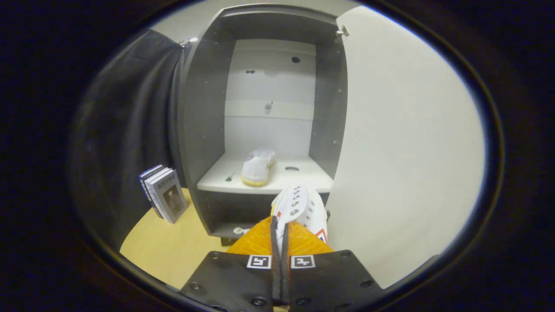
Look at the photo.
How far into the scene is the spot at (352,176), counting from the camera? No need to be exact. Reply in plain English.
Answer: Somewhere near 27 cm.
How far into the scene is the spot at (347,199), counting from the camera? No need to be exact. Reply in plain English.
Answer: Somewhere near 28 cm.
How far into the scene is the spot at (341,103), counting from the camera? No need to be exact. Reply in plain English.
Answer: Somewhere near 31 cm.
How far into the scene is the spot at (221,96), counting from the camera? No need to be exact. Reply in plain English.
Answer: Somewhere near 40 cm.
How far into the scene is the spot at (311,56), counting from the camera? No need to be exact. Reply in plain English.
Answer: Somewhere near 42 cm.
